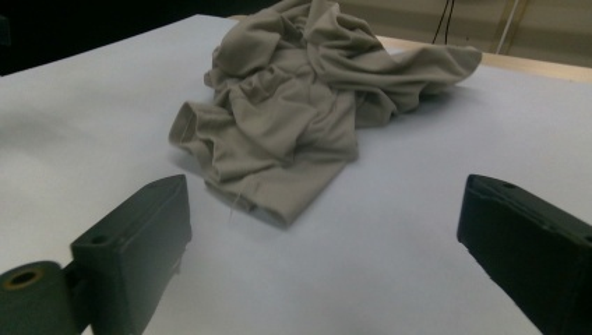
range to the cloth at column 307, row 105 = 23.6 cm.
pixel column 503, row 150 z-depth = 23.1 cm.
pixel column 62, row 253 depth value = 17.7 cm.
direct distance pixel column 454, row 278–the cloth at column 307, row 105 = 15.1 cm.
